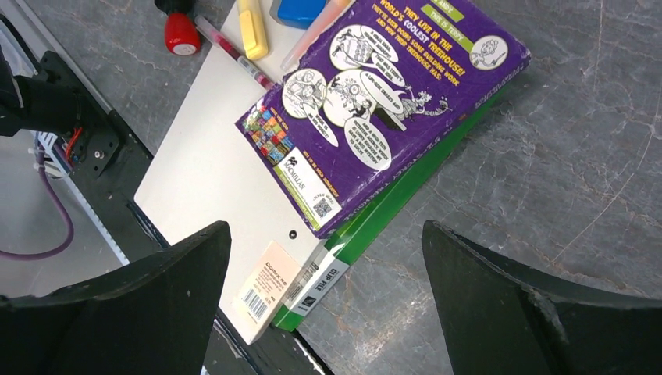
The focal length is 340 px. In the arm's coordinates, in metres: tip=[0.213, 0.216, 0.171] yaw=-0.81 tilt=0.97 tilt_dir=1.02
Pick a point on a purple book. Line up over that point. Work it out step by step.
Purple book: at (412, 58)
Going straight down, the gripper lands at: (391, 212)
Gap right in the picture ≈ 0.026 m
Gap up in the picture ≈ 0.115 m
Picture right, in the arm's axes = (cos(yaw), sin(yaw)) = (cos(-0.81), sin(-0.81)) = (0.689, -0.724)
Picture up, in the arm's axes = (-sin(yaw), cos(yaw)) = (0.724, 0.689)
Move = gap right * picture right + gap up * picture up = 0.026 * (0.689, -0.724) + 0.115 * (0.724, 0.689) = (0.101, 0.060) m
Target = tip + move = (0.213, 0.216) + (0.101, 0.060) = (0.314, 0.276) m
Length of the move = sqrt(0.101^2 + 0.060^2) = 0.117 m
Already lined up (within 0.02 m)? 0.117 >= 0.02, so no
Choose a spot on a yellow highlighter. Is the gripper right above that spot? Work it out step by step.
Yellow highlighter: at (254, 35)
Going straight down, the gripper lands at: (391, 212)
Gap right in the picture ≈ -0.127 m
Gap up in the picture ≈ 0.171 m
Picture right, in the arm's axes = (cos(yaw), sin(yaw)) = (cos(-0.81), sin(-0.81)) = (0.689, -0.724)
Picture up, in the arm's axes = (-sin(yaw), cos(yaw)) = (0.724, 0.689)
Move = gap right * picture right + gap up * picture up = -0.127 * (0.689, -0.724) + 0.171 * (0.724, 0.689) = (0.036, 0.210) m
Target = tip + move = (0.213, 0.216) + (0.036, 0.210) = (0.249, 0.426) m
Length of the move = sqrt(0.036^2 + 0.210^2) = 0.213 m
Lined up (within 0.02 m)? 0.213 >= 0.02, so no
